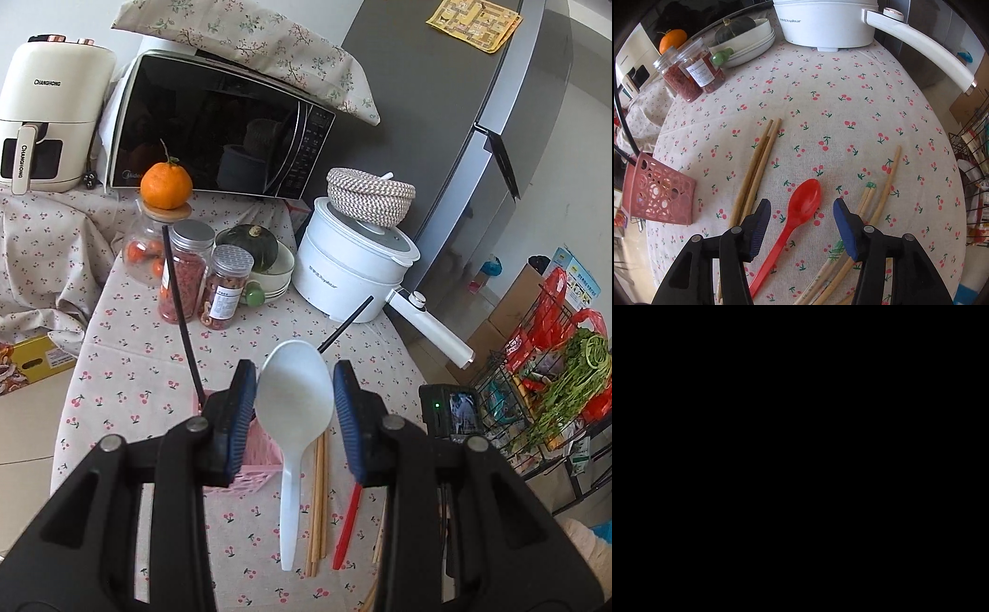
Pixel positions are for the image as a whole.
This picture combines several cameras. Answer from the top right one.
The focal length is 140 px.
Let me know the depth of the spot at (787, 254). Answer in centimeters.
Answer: 12.2 centimeters.
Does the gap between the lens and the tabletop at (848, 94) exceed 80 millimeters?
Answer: Yes
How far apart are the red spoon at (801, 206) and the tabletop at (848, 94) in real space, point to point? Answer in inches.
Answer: Somewhere around 6.3 inches.
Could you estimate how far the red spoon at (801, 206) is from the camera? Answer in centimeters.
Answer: Depth: 13.1 centimeters.
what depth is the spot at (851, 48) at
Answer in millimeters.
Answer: Its depth is about 221 millimeters.
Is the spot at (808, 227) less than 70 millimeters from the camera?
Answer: No
